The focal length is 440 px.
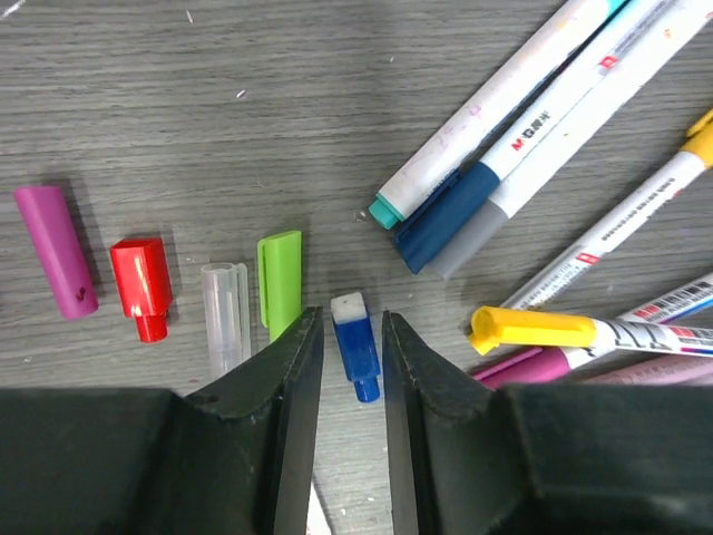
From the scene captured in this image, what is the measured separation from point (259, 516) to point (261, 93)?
0.380ft

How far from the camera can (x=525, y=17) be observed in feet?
0.445

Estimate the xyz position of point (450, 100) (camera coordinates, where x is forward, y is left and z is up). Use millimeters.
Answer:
(141, -31, 55)

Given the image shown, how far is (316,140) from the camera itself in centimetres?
14.1

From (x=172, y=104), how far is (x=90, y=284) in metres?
0.063

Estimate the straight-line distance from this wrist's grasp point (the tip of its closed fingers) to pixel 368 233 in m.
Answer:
0.030

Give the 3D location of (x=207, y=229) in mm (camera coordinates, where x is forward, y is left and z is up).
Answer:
(145, 50, 13)

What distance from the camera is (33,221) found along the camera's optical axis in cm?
12.6

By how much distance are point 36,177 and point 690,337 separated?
0.230 metres

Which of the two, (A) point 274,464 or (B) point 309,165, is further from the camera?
(B) point 309,165

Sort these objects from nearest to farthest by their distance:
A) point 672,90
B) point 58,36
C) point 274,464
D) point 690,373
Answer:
1. point 274,464
2. point 58,36
3. point 672,90
4. point 690,373

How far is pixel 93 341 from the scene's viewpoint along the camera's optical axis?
153 millimetres

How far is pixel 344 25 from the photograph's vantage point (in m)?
0.131

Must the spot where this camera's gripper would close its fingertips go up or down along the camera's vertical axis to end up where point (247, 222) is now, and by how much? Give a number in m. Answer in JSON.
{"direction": "up", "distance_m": 0.033}

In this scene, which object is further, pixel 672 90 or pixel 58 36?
pixel 672 90

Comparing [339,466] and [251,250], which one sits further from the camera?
[339,466]

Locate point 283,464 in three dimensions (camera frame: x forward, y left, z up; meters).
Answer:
(0.069, 0.012, -0.031)

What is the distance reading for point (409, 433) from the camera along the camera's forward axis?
2.84 inches

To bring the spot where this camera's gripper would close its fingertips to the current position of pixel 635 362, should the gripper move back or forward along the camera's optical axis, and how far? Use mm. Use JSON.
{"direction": "forward", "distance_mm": 32}

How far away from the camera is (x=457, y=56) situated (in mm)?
137

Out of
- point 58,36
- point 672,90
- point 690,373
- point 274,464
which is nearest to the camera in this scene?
point 274,464

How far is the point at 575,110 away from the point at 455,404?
11.2 centimetres

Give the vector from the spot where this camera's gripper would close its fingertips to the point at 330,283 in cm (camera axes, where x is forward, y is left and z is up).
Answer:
(0.7, 0.7, 1.2)

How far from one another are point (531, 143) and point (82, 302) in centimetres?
15.1

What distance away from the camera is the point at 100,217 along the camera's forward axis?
5.54 inches

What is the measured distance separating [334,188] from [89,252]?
3.31 inches

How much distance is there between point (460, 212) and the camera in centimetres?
14.2
